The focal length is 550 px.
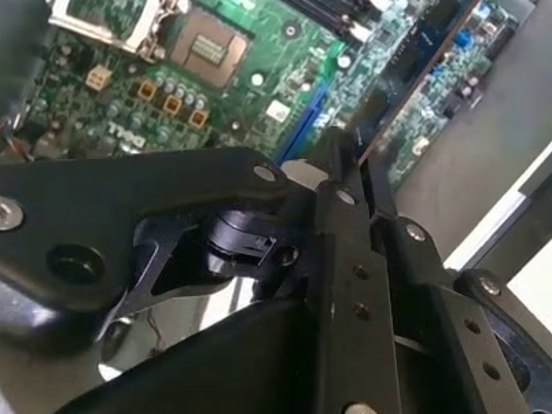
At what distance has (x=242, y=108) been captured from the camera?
1.199ft

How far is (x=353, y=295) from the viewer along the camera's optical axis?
0.277ft

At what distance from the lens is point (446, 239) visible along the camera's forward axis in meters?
0.292

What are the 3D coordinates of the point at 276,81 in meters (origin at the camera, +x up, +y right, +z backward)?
(0.082, 0.001, -0.353)

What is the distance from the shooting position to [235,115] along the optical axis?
36.9 centimetres

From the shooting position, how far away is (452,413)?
0.244 ft

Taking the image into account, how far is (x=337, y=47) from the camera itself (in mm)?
337

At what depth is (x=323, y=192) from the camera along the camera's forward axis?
123 mm

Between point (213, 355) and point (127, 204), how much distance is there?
1.11 inches

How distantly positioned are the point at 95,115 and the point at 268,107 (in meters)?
0.118

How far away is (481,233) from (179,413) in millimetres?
185

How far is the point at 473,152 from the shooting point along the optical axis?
12.11 inches

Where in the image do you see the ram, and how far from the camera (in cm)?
(456,3), 13.7 cm

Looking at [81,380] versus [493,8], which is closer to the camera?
[81,380]

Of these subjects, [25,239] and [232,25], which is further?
[232,25]

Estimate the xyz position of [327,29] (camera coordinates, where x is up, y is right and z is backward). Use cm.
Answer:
(11.0, 3.2, -32.8)

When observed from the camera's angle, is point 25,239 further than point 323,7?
No

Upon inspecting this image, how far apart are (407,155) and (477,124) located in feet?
0.201
